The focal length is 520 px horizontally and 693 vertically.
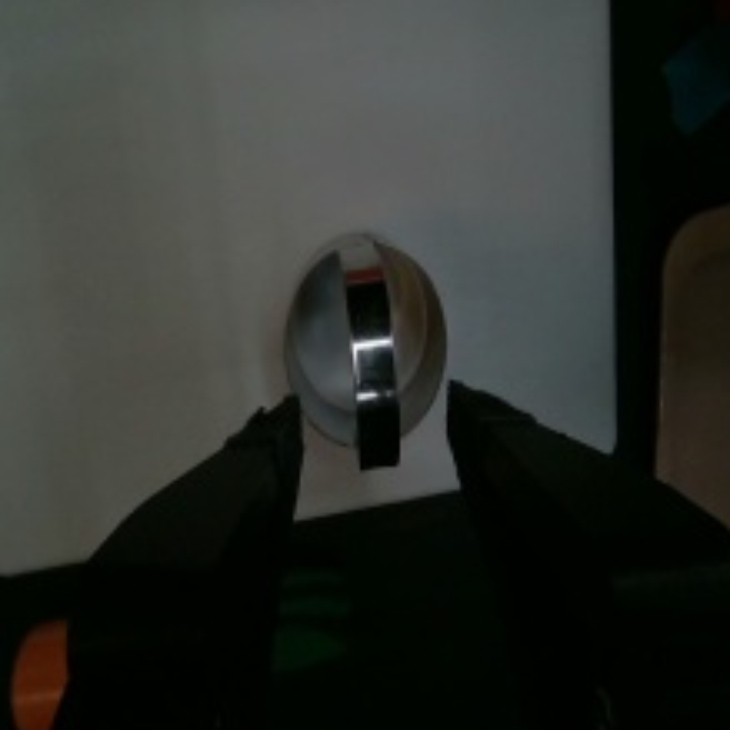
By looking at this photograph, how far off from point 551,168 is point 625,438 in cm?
9.8

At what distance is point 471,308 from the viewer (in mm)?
231

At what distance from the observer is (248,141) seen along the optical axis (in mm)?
215

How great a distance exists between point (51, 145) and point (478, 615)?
0.246 metres

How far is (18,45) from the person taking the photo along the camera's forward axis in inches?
8.05

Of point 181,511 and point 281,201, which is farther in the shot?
point 281,201

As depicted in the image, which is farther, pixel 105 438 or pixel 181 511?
pixel 105 438

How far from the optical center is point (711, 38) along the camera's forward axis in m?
0.220

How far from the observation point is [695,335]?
0.236 metres

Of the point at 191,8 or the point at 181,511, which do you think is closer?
the point at 181,511

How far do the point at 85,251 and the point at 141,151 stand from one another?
0.133 ft

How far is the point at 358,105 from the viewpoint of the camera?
8.53 inches

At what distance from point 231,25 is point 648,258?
0.633 feet

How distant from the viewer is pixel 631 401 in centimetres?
24.1

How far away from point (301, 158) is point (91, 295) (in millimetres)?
101

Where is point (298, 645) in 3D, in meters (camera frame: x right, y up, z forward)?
(-0.032, -0.100, 0.247)

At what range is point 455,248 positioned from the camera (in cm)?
22.7

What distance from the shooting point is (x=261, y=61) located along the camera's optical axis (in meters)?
0.212

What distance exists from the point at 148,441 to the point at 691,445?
0.808 feet

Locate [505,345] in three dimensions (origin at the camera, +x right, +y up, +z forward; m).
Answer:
(0.062, 0.007, 0.233)

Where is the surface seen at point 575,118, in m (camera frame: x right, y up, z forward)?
(0.089, 0.078, 0.222)
